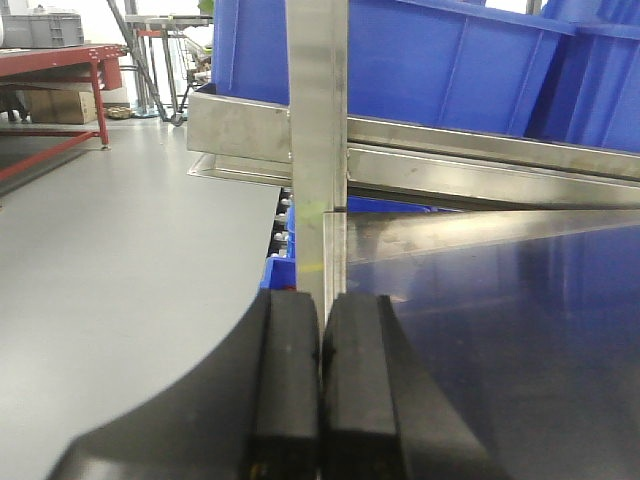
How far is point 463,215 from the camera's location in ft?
2.314

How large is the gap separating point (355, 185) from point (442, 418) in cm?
51.6

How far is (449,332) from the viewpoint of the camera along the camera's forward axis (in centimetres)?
35.2

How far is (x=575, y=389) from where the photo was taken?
306 millimetres

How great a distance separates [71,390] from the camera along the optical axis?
149.4 centimetres

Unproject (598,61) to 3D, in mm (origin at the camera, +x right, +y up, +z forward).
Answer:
(356, 193, 610)

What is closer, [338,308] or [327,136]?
[338,308]

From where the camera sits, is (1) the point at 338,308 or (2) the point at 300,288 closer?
(1) the point at 338,308

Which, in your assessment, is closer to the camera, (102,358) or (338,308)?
(338,308)

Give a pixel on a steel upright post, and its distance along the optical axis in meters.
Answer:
[318,140], 0.529 meters

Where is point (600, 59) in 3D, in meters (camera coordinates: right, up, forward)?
(0.357, 0.194, 0.607)

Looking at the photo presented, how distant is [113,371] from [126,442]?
168.6cm

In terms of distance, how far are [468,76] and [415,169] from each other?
0.173 m

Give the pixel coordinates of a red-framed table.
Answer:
(60, 70)

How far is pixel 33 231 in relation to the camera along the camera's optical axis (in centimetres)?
262.0

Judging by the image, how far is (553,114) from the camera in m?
0.705

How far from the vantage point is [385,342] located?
0.309 feet

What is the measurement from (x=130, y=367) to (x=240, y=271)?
0.693m

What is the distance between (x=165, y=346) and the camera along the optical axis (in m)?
1.693
